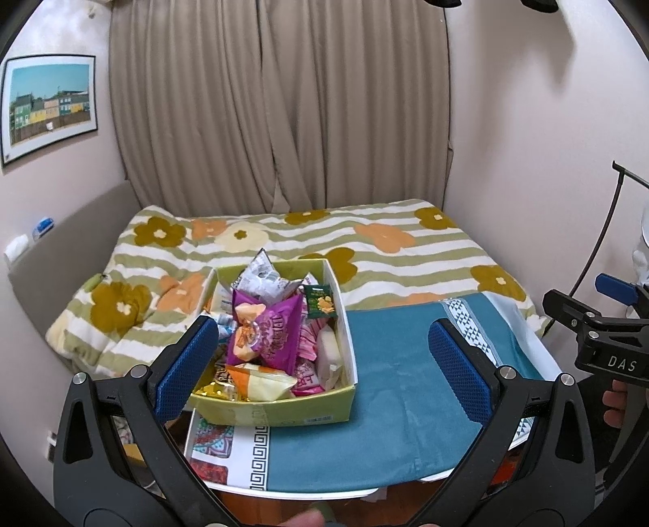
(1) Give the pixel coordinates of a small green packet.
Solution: (320, 300)
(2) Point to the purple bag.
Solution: (269, 332)
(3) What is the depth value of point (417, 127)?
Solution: 1400 mm, roughly.
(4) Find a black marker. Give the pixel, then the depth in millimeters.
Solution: The camera can't see the black marker from here.
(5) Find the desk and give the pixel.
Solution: (390, 405)
